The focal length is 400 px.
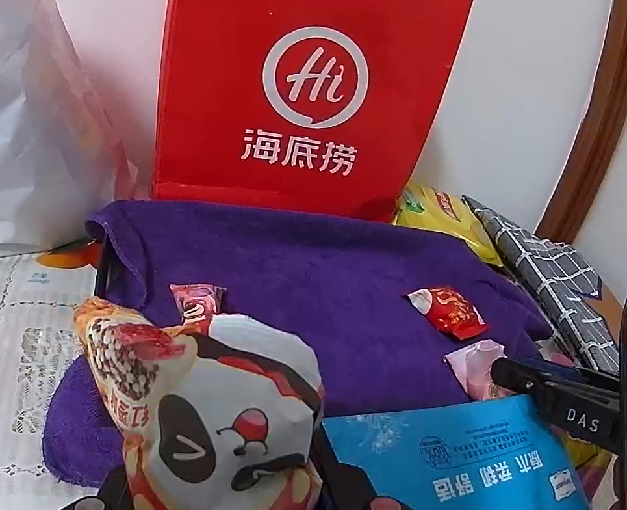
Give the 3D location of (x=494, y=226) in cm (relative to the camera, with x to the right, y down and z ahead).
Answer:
(22.8, -4.3, 46.8)

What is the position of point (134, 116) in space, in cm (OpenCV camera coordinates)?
(-16.9, -14.5, 35.4)

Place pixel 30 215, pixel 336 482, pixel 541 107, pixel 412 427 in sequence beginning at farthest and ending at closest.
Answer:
pixel 541 107
pixel 30 215
pixel 412 427
pixel 336 482

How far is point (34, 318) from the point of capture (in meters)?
0.206

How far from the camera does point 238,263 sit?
305 mm

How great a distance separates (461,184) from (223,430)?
57.1cm

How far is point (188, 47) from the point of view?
9.65 inches

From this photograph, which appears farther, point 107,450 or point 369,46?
point 369,46

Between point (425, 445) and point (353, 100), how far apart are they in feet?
0.835

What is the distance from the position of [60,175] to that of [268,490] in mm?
257

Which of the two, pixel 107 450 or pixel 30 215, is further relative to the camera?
pixel 30 215

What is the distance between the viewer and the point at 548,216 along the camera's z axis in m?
0.663

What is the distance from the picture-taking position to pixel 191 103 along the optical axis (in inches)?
10.65

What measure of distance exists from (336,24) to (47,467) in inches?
13.06

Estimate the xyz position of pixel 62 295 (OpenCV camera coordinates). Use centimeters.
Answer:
(-16.8, 2.2, 23.0)

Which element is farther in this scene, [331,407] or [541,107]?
[541,107]

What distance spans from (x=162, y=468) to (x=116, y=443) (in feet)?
0.305

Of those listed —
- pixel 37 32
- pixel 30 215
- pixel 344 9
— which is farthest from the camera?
pixel 344 9

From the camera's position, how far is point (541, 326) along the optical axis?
1.052 feet

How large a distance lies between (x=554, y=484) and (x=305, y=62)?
309 mm

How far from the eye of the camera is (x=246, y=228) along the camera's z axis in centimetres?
32.2

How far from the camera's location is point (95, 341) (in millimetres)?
85

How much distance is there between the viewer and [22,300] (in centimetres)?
21.3
